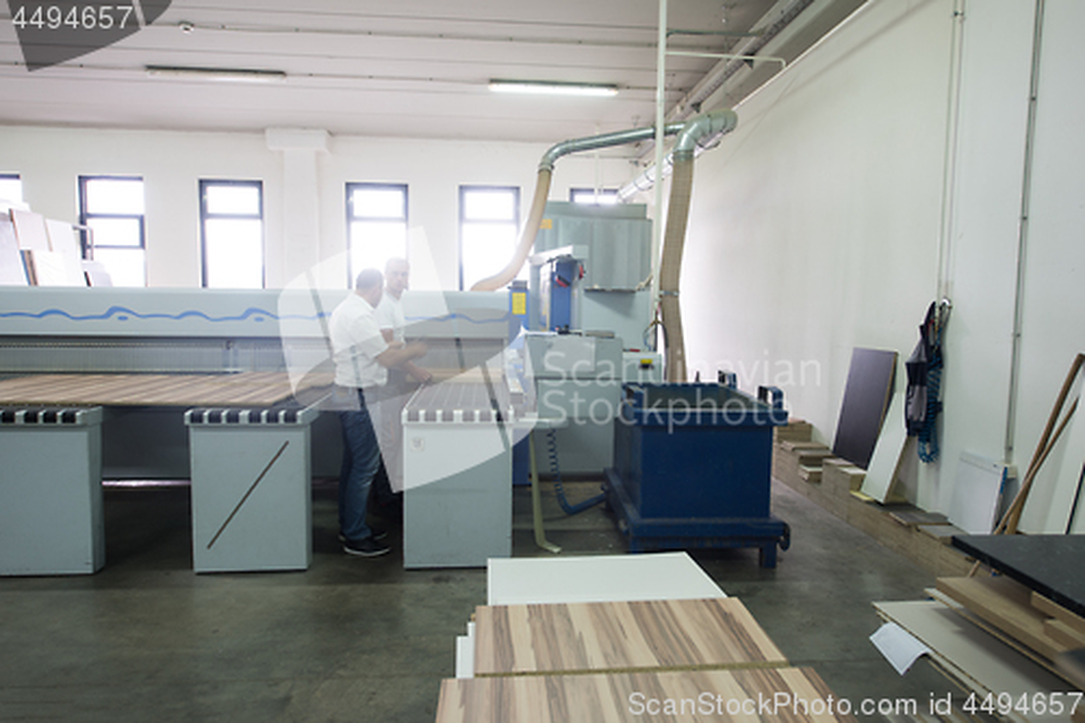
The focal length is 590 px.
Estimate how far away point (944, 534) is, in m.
2.60
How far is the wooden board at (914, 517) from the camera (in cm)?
277.3
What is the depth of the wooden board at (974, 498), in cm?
252.7
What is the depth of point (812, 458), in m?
3.75
